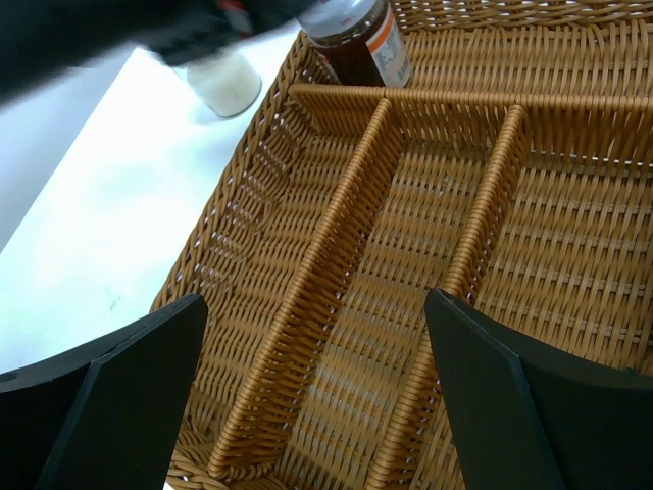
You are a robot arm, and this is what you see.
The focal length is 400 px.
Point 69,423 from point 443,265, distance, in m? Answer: 0.224 metres.
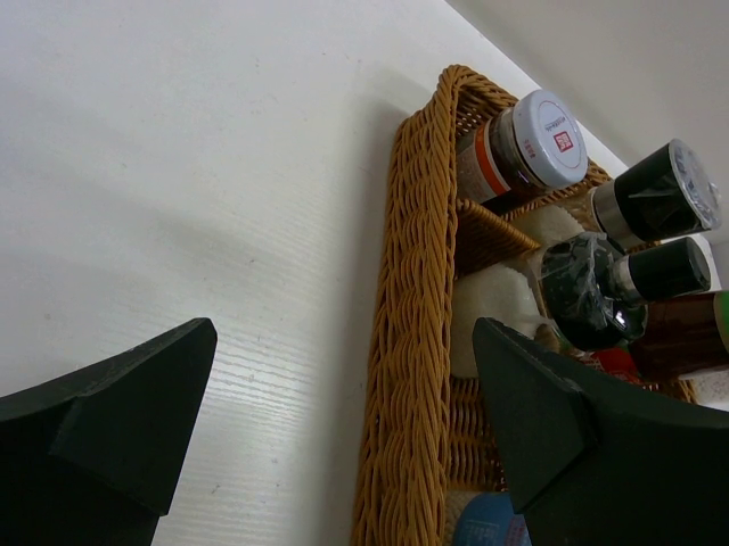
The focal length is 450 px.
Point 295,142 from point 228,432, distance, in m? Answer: 0.177 metres.
